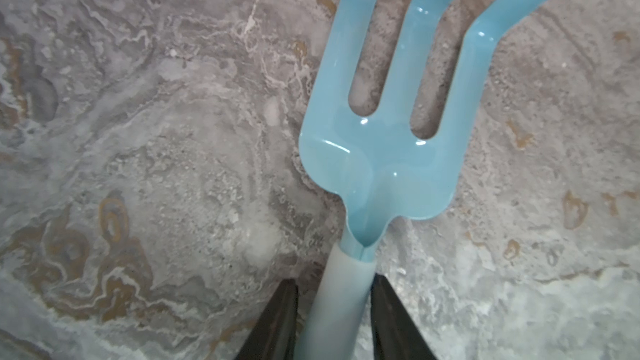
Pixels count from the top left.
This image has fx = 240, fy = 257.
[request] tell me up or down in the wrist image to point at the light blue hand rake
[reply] up
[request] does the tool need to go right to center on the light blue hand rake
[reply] yes
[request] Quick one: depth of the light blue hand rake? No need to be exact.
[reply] ~9 centimeters
